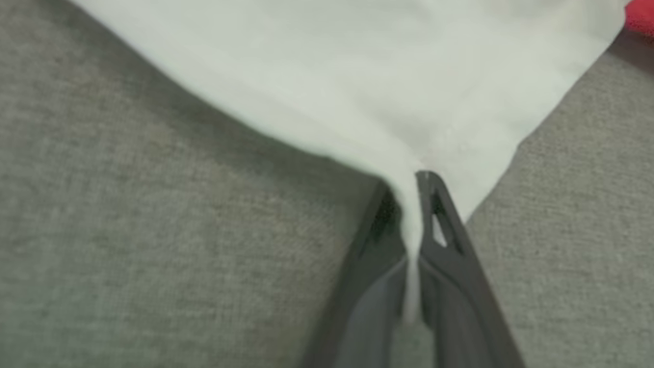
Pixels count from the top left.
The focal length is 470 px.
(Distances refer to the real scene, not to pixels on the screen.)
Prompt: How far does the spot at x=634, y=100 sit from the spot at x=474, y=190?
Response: 74 millimetres

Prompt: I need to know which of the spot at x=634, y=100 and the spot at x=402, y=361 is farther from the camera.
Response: The spot at x=634, y=100

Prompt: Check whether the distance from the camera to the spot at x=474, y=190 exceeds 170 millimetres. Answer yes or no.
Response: No

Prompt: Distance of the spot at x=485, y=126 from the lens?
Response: 112 millimetres

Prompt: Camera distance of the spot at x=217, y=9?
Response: 98 millimetres

